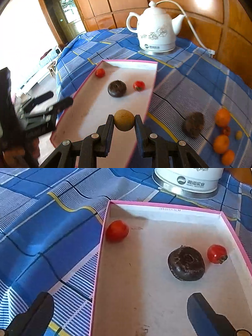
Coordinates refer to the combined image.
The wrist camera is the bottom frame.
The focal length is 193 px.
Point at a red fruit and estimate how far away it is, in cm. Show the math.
Location: (117, 231)
Opposite edges: (107, 241), (125, 223)
Span in pixels = √((125 - 107)² + (241 - 223)²) = 25 px
Actual span ≈ 3.3 cm
Distance from the camera = focal length × actual span / span in pixels = 193 × 3.3 / 25 = 25.5 cm
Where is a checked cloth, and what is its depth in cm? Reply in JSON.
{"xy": [12, 198], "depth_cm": 33.7}
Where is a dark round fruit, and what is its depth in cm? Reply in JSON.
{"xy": [187, 263], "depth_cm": 20.7}
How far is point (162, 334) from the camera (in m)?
0.170
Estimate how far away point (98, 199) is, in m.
0.312
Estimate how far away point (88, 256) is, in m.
0.242
